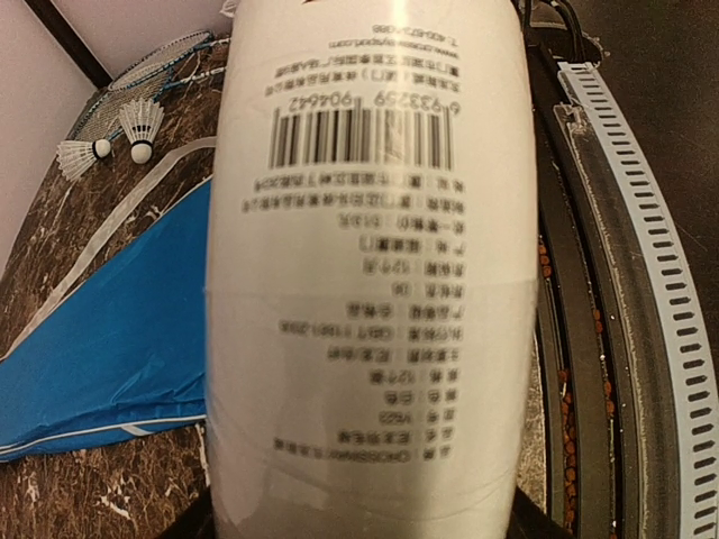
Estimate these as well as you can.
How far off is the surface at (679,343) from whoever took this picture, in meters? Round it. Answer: 0.18 m.
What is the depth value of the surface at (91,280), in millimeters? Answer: Close to 319 mm.
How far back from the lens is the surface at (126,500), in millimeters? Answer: I'd say 236 mm.
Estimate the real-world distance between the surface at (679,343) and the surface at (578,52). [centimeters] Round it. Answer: Close to 31 cm.
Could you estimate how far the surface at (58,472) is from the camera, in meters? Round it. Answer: The depth is 0.26 m.
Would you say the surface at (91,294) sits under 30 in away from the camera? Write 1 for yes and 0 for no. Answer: 1
